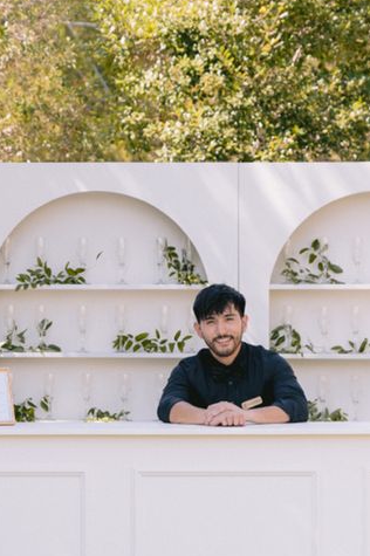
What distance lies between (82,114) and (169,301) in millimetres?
3614

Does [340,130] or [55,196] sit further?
[340,130]

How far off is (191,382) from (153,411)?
1859mm

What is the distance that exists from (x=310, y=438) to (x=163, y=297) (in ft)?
9.18

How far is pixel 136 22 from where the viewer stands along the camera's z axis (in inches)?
361

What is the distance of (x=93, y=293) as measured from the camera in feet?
21.9

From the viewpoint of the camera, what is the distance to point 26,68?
30.2ft

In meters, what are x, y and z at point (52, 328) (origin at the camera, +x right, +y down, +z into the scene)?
(-0.64, 0.24, 6.70)

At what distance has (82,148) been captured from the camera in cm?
1010

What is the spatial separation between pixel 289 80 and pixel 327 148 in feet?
1.82

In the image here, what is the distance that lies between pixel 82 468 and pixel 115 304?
2757mm

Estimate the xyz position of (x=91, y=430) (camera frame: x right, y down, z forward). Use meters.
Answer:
(-0.27, 0.43, 3.97)

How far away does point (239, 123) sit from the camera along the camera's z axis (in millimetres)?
8840

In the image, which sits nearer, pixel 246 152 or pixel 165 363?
pixel 165 363

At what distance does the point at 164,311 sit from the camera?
6.65 meters

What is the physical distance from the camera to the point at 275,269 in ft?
22.0

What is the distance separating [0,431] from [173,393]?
81 cm

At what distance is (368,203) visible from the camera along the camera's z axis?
673cm

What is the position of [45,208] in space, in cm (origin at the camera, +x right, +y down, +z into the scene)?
(-67, -33, 675)

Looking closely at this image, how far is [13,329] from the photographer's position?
667 centimetres
